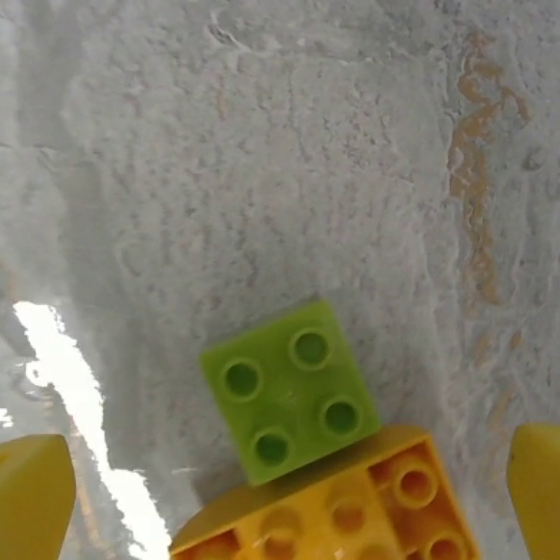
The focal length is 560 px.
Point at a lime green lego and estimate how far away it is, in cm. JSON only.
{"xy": [287, 384], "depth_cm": 12.2}
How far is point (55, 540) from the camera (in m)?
0.09
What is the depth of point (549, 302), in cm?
14.5
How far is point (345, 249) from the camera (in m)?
0.14
